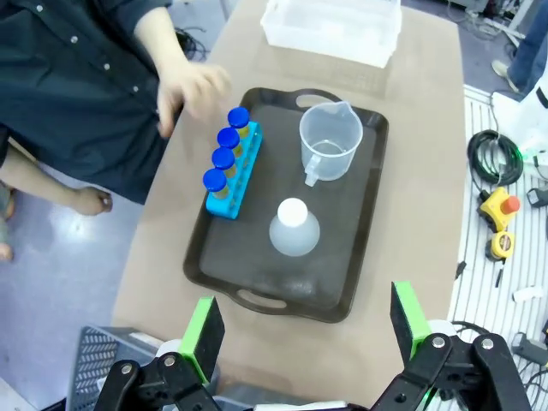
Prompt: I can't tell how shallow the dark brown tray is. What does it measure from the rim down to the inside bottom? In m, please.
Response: approximately 0.03 m

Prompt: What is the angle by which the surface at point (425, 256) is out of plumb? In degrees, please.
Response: approximately 90°

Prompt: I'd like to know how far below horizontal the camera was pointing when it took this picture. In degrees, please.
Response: approximately 73°

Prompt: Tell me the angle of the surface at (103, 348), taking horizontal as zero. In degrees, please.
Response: approximately 88°

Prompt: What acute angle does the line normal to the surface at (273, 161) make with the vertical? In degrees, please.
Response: approximately 1°

